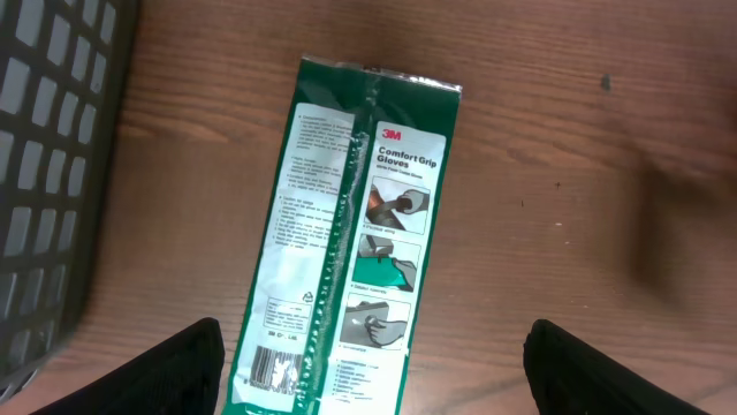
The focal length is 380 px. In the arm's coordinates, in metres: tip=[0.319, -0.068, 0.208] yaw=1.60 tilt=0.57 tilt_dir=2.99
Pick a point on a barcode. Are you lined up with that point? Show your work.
Barcode: at (274, 368)
Spot straight below the gripper: (340, 277)
Offset right in the picture: about -0.048 m
Offset up in the picture: about -0.068 m
Picture right, in the arm's axes = (cos(yaw), sin(yaw)) = (cos(1.60), sin(1.60)) = (-0.029, 1.000)
Picture up, in the arm's axes = (-sin(yaw), cos(yaw)) = (-1.000, -0.029)
Move = offset right * picture right + offset up * picture up = -0.048 * (-0.029, 1.000) + (-0.068) * (-1.000, -0.029) = (0.069, -0.046) m
Goal = tip + move = (0.319, -0.068) + (0.069, -0.046) = (0.388, -0.114) m
Distance to move = sqrt(0.069^2 + (-0.046)^2) = 0.083 m
Lined up (within 0.02 m)? 0.083 >= 0.02, so no
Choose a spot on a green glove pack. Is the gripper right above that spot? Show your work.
Green glove pack: at (320, 362)
Spot straight below the gripper: (340, 277)
Offset right in the picture: about -0.014 m
Offset up in the picture: about -0.064 m
Picture right, in the arm's axes = (cos(yaw), sin(yaw)) = (cos(1.60), sin(1.60)) = (-0.029, 1.000)
Picture up, in the arm's axes = (-sin(yaw), cos(yaw)) = (-1.000, -0.029)
Move = offset right * picture right + offset up * picture up = -0.014 * (-0.029, 1.000) + (-0.064) * (-1.000, -0.029) = (0.064, -0.012) m
Goal = tip + move = (0.319, -0.068) + (0.064, -0.012) = (0.383, -0.080) m
Distance to move = sqrt(0.064^2 + (-0.012)^2) = 0.065 m
Lined up (within 0.02 m)? 0.065 >= 0.02, so no
